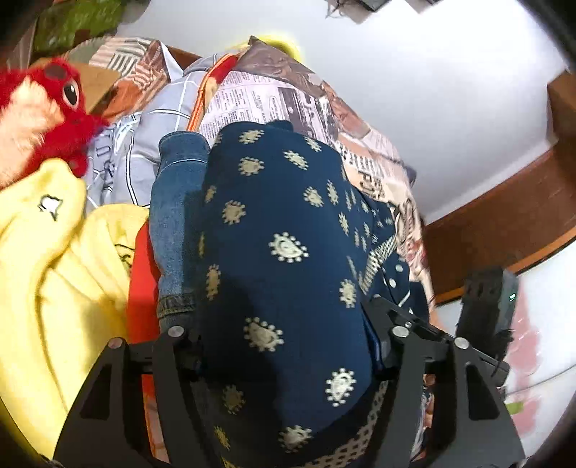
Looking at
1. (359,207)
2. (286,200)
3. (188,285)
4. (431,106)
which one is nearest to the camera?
(286,200)

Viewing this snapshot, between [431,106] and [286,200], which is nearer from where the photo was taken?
[286,200]

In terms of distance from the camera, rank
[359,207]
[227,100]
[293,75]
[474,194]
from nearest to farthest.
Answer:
[359,207], [227,100], [293,75], [474,194]

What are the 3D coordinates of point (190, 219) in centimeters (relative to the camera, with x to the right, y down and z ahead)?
(-6.8, -0.9, 14.3)

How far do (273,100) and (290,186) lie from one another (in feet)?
1.075

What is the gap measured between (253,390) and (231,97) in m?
0.368

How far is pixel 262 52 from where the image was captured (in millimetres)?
329

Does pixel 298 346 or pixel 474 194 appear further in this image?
pixel 474 194

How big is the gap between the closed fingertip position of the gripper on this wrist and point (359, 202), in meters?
0.077

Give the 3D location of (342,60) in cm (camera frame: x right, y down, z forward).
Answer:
(29.5, -93.8, 91.5)

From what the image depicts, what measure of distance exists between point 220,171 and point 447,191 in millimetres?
2267

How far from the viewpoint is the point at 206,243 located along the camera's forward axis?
0.283 feet

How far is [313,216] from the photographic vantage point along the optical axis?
88 mm

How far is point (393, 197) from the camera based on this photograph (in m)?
0.507

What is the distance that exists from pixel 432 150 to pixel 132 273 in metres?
1.845

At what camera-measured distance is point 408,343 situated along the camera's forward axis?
0.064m

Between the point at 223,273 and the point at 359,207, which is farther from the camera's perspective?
the point at 359,207

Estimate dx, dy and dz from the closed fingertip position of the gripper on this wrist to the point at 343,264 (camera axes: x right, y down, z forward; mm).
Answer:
(22, -22, -45)

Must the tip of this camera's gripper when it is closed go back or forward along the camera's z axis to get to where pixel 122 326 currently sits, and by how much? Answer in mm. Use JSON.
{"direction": "forward", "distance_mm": 29}

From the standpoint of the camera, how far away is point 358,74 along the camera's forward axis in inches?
38.52

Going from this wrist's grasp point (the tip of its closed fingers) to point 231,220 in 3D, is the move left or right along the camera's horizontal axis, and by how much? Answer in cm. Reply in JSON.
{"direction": "left", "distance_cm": 2.2}

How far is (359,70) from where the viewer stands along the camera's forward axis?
949 mm

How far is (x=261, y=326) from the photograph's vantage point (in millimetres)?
65

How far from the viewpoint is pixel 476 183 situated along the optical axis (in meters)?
1.540

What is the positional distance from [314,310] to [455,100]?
1.661m

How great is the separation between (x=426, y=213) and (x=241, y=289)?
247.4 centimetres

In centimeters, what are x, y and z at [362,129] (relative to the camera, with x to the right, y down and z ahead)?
(20.8, -29.1, 55.2)
